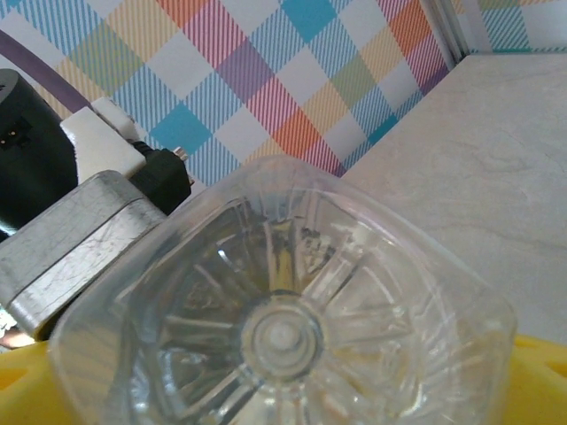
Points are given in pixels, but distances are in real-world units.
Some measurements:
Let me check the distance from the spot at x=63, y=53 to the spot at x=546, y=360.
71.2 centimetres

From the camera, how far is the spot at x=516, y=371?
6.9 centimetres

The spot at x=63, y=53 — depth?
57.0 centimetres

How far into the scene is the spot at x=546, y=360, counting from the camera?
6.9 centimetres

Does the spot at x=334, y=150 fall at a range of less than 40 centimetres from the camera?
no

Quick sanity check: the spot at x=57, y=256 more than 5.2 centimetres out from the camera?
yes

